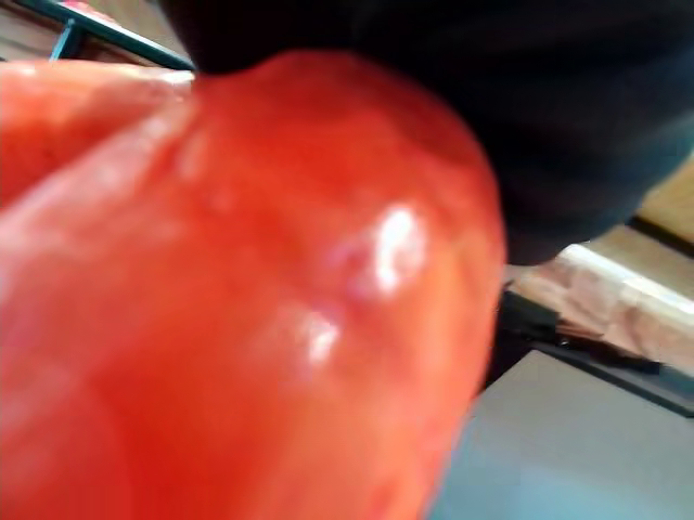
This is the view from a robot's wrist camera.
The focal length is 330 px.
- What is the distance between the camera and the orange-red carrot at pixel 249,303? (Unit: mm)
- about 49 mm
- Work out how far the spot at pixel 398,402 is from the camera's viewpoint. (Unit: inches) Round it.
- about 3 in
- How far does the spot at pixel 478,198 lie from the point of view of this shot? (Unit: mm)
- about 68 mm
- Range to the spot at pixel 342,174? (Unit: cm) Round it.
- about 6 cm
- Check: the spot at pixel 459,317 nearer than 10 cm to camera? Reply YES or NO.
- YES
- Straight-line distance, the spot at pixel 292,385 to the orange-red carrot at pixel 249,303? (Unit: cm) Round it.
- about 2 cm
